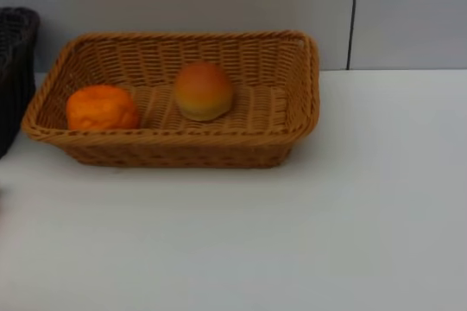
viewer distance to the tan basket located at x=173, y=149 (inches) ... 20.1
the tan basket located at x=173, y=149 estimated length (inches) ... 11.4
